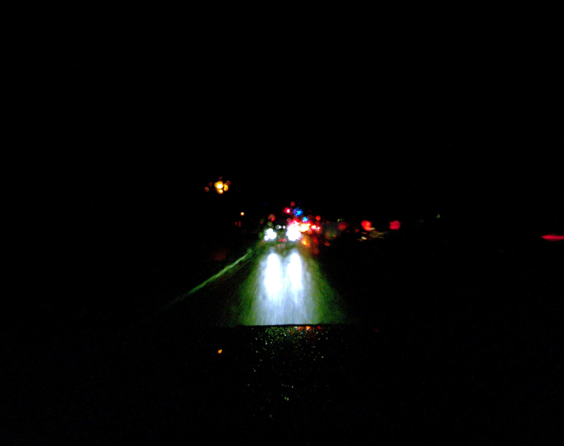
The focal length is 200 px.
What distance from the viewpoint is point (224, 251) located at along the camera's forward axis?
11799 millimetres

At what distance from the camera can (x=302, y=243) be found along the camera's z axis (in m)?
16.9

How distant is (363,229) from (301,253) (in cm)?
473

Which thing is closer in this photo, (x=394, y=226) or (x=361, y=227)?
(x=394, y=226)

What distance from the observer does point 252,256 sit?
34.8ft

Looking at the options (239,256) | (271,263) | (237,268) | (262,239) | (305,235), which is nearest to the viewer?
(237,268)

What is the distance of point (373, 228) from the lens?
474 inches

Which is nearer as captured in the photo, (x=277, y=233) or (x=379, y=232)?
(x=379, y=232)

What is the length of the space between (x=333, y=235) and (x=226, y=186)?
1428 centimetres

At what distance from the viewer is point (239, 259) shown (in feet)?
29.3

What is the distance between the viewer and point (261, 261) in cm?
922

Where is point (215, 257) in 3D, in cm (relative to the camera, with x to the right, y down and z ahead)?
(-337, 161, 986)

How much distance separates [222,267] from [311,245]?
895cm

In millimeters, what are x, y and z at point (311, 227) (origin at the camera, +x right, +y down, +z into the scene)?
(3846, 335, 26801)

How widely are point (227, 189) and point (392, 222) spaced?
16.2 metres

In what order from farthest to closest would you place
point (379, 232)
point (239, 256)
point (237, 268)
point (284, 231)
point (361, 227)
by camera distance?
point (284, 231), point (361, 227), point (379, 232), point (239, 256), point (237, 268)

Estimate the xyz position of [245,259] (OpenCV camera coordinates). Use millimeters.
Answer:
(-1782, 1645, 9524)

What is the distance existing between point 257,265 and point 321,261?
9.14ft

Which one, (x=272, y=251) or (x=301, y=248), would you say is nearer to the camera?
(x=272, y=251)

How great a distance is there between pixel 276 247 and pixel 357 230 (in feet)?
19.5

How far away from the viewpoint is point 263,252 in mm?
11773

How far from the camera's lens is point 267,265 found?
8.14 m

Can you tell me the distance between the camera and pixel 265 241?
1877 cm
